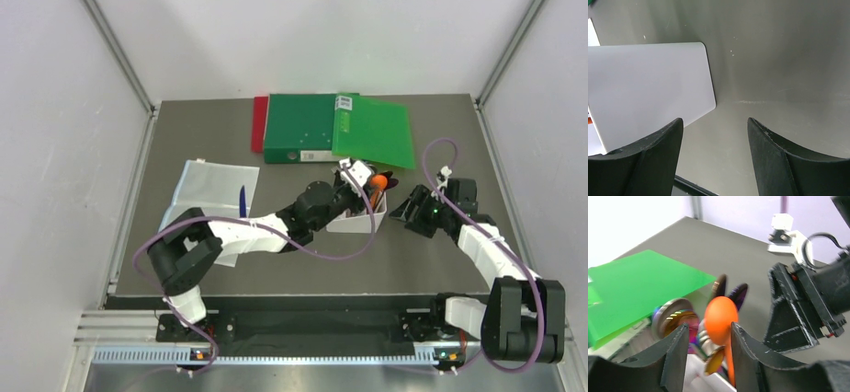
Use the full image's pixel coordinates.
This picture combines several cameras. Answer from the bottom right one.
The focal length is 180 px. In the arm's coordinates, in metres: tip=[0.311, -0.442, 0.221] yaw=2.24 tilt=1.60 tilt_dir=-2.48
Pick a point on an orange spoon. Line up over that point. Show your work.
Orange spoon: at (721, 319)
Going straight down, the gripper lands at: (708, 326)
Offset right in the picture: about 0.011 m
Offset up in the picture: about 0.001 m
Picture right, in the arm's axes = (cos(yaw), sin(yaw)) = (cos(2.24), sin(2.24)) = (-0.620, 0.784)
Picture up, in the arm's axes = (-sin(yaw), cos(yaw)) = (-0.784, -0.620)
Move = offset right * picture right + offset up * picture up = 0.011 * (-0.620, 0.784) + 0.001 * (-0.784, -0.620) = (-0.008, 0.008) m
New position = tip + move = (0.311, -0.442) + (-0.008, 0.008) = (0.303, -0.434) m
Distance to move = sqrt((-0.008)^2 + 0.008^2) = 0.011 m
Already lined up (within 0.02 m)? 0.011 < 0.02, so yes
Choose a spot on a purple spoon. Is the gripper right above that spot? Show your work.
Purple spoon: at (739, 292)
Going straight down, the gripper lands at: (708, 326)
Offset right in the picture: about 0.030 m
Offset up in the picture: about 0.041 m
Picture right, in the arm's axes = (cos(yaw), sin(yaw)) = (cos(2.24), sin(2.24)) = (-0.620, 0.784)
Picture up, in the arm's axes = (-sin(yaw), cos(yaw)) = (-0.784, -0.620)
Move = offset right * picture right + offset up * picture up = 0.030 * (-0.620, 0.784) + 0.041 * (-0.784, -0.620) = (-0.051, -0.002) m
New position = tip + move = (0.311, -0.442) + (-0.051, -0.002) = (0.260, -0.444) m
Distance to move = sqrt((-0.051)^2 + (-0.002)^2) = 0.051 m
Lined up (within 0.02 m)? 0.051 >= 0.02, so no
